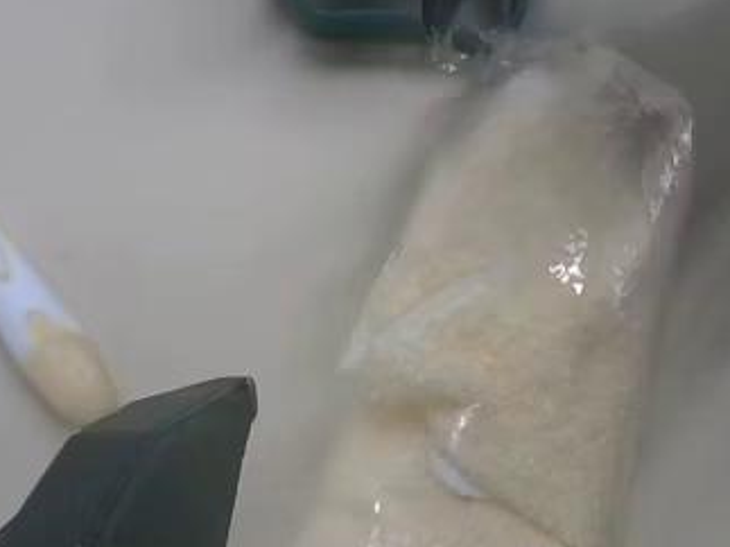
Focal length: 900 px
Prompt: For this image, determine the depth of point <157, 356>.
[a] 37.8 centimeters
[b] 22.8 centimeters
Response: b

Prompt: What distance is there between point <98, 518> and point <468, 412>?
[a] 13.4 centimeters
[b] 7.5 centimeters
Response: a

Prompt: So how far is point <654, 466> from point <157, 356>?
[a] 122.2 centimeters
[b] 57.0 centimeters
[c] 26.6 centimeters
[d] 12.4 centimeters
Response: d

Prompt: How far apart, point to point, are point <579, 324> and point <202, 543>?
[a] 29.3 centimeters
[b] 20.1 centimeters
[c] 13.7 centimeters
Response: c

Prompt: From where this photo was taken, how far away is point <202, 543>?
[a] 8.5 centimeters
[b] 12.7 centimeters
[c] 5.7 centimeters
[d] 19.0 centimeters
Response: a

